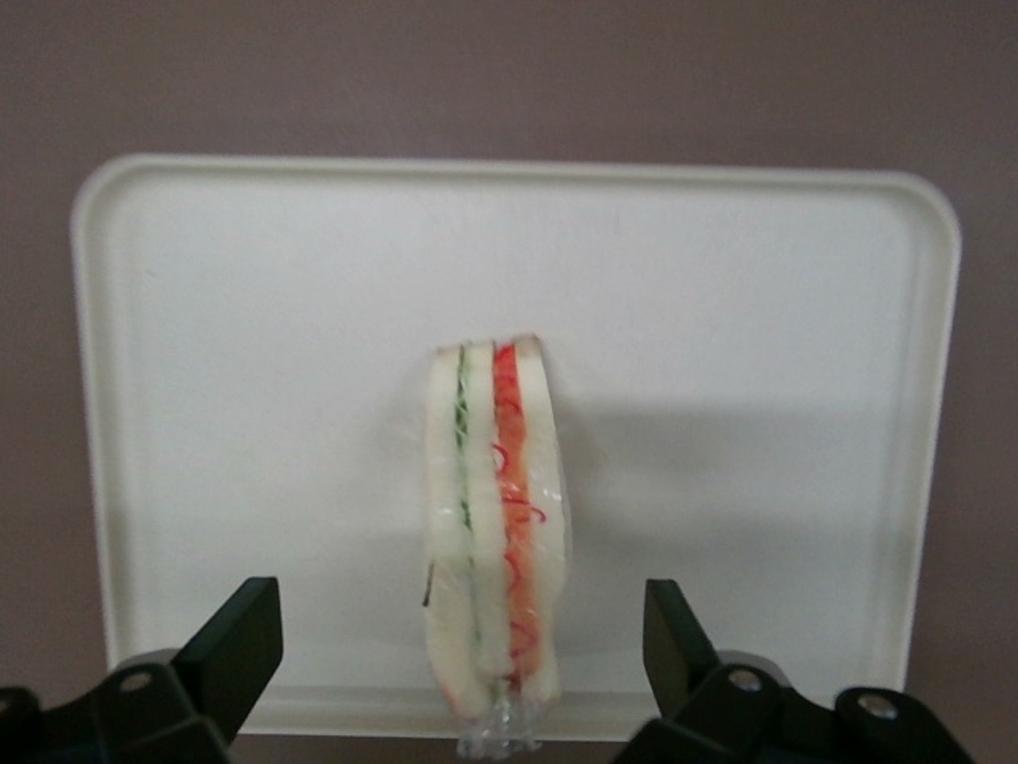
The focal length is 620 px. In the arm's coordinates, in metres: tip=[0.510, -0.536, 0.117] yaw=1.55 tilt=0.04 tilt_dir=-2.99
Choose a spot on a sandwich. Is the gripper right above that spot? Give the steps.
Sandwich: pixel (497, 532)
Spot straight below the gripper: (479, 515)
Error right in the image ≈ 0.007 m
Error up in the image ≈ -0.006 m
Image right, in the arm's axes = (cos(yaw), sin(yaw)) = (cos(1.55), sin(1.55)) = (0.021, 1.000)
Image up, in the arm's axes = (-sin(yaw), cos(yaw)) = (-1.000, 0.021)
Move = error right × image right + error up × image up = 0.007 × (0.021, 1.000) + (-0.006) × (-1.000, 0.021) = (0.006, 0.007) m
New position = tip + move = (0.510, -0.536) + (0.006, 0.007) = (0.516, -0.529) m
Distance to move = √(0.006² + 0.007²) = 0.009 m
Lined up (within 0.02 m)? 0.009 < 0.02, so yes
